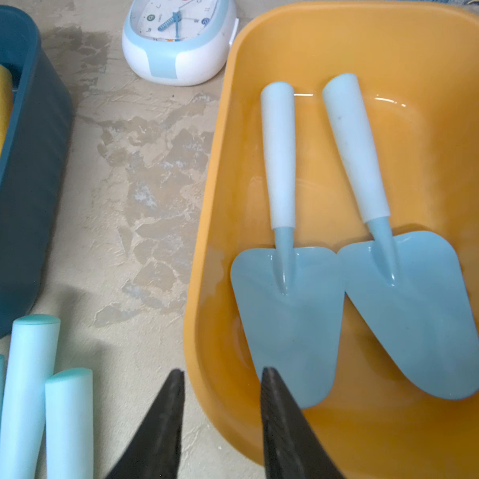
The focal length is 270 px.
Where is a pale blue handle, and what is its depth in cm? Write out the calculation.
Location: (341, 94)
Edge pixels: (337, 76), (375, 217)
Apparent size = √((375 - 337)² + (217 - 76)²) = 146 px
True size ≈ 10.1 cm
Depth = focal length · true size / apparent size = 270 · 10.1 / 146 = 18.7 cm
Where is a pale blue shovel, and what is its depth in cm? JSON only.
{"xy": [405, 285], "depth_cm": 16.6}
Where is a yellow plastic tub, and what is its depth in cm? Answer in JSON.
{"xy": [437, 67], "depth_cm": 18.9}
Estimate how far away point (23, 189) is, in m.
0.178
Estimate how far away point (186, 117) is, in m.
0.243
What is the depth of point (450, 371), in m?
0.145
